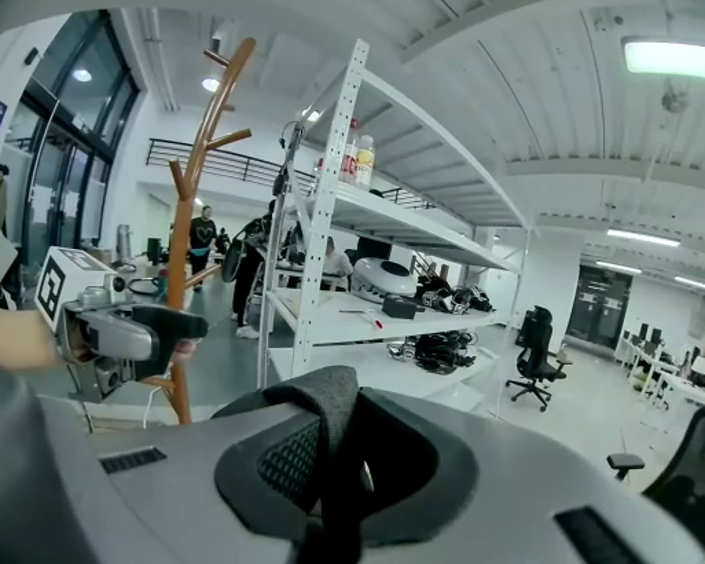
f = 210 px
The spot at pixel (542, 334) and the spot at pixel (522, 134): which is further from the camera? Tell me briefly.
Probably the spot at pixel (542, 334).
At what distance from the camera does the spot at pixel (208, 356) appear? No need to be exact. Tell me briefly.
I'd say 5 feet.
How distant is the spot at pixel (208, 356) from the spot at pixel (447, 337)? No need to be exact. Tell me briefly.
roughly 7 feet
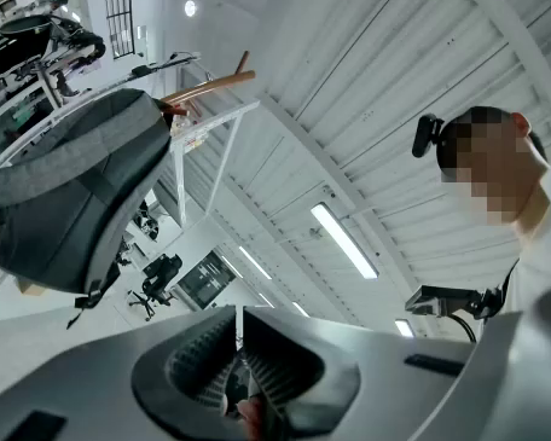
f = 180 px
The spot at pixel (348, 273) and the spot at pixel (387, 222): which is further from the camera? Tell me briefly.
Probably the spot at pixel (348, 273).
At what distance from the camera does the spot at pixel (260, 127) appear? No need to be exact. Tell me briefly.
I'd say 7 feet.
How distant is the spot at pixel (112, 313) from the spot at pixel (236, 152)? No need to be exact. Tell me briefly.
roughly 10 feet
